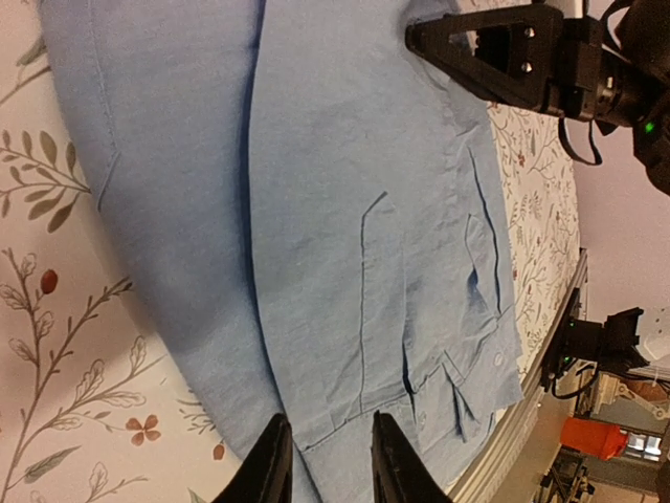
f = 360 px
**Question:** With respect to the gripper, is the blue cloth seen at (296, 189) located on the left or on the right?
**Answer:** left

**Question:** Depth reading at the blue cloth?
**Answer:** about 14.6cm

**Question:** To center the gripper's aim on the blue cloth, which vertical direction in the camera picture?
**Answer:** up

